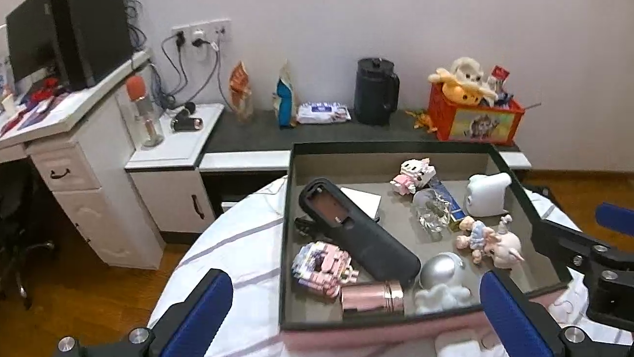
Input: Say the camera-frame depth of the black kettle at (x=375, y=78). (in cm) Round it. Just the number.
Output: 99
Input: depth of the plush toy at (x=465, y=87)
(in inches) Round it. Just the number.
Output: 35
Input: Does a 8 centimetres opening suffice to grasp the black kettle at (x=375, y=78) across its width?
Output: no
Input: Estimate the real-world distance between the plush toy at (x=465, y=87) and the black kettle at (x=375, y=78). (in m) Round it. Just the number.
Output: 0.30
